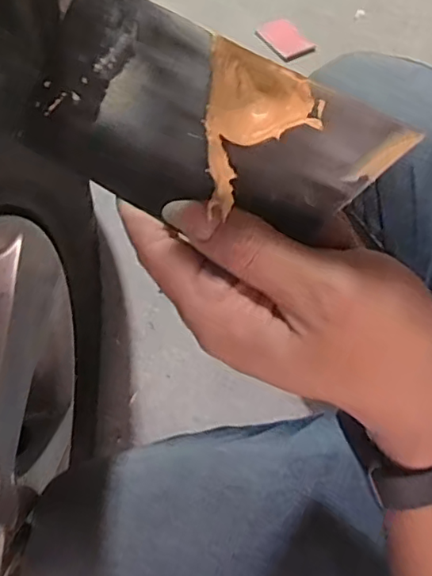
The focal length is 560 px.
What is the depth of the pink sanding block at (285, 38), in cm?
108.2
